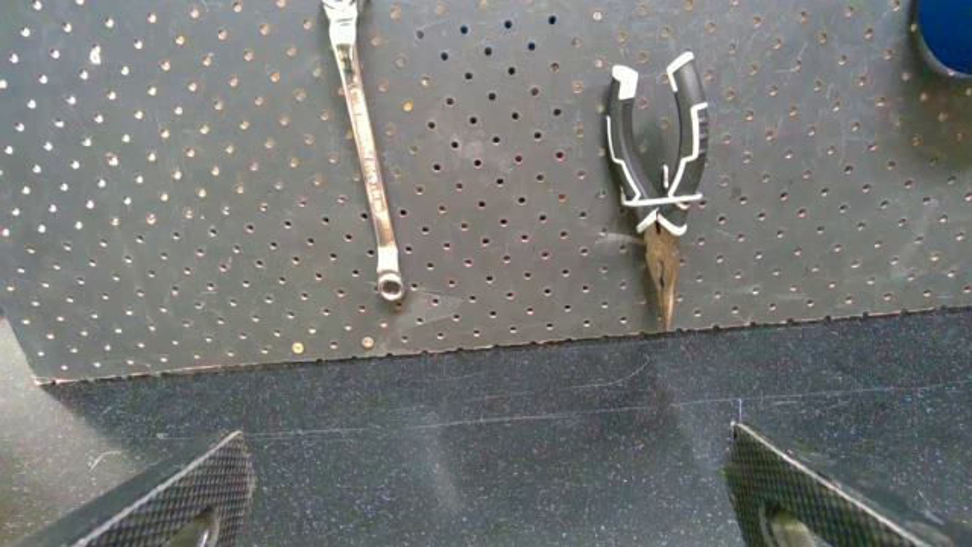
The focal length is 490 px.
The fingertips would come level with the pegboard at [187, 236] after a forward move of 23 cm.
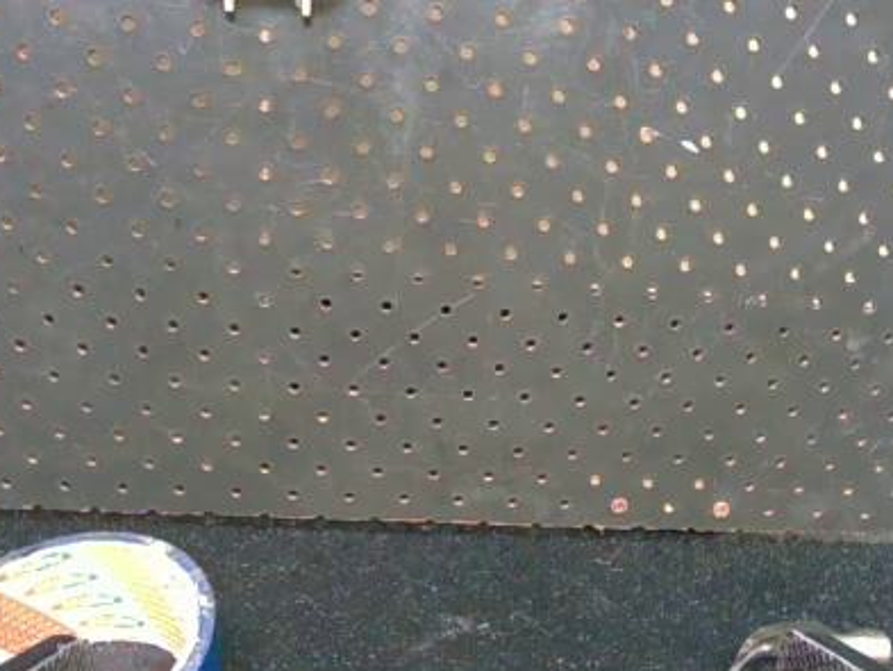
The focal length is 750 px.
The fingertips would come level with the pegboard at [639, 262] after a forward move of 24 cm.
